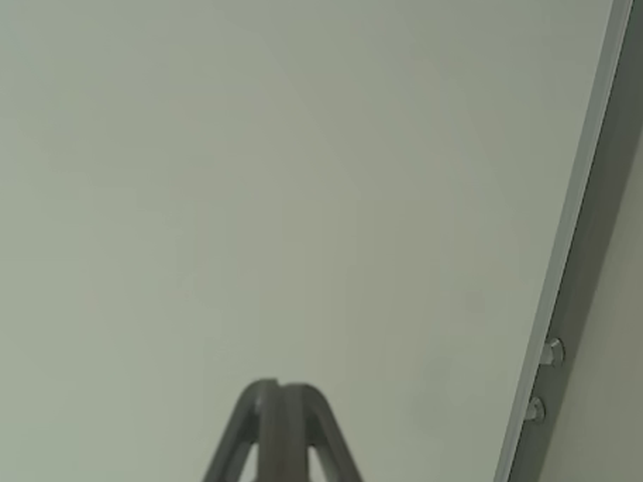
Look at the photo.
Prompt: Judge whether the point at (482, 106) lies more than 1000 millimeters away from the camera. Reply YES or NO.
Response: NO.

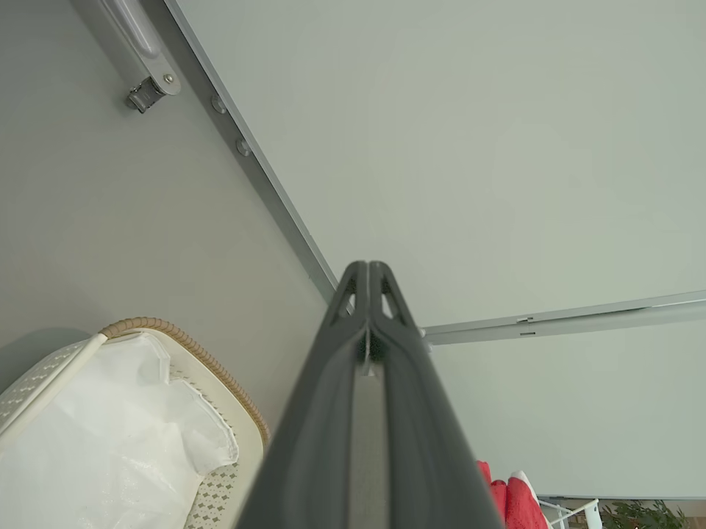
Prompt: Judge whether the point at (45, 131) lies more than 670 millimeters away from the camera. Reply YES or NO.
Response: NO.

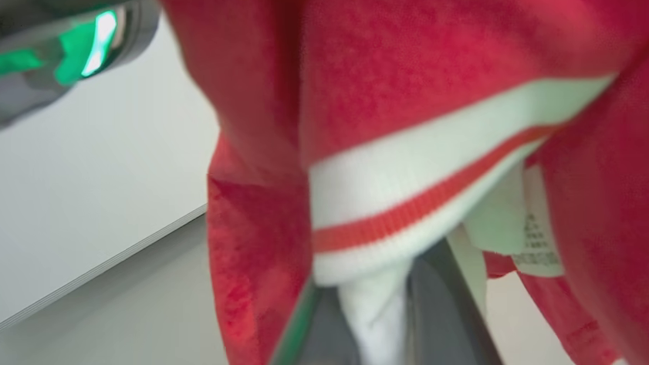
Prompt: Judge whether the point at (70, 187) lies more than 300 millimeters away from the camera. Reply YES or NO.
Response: YES.

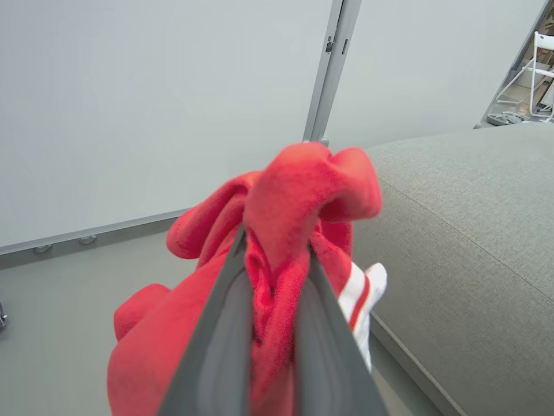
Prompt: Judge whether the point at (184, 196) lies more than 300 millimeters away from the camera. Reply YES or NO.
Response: YES.

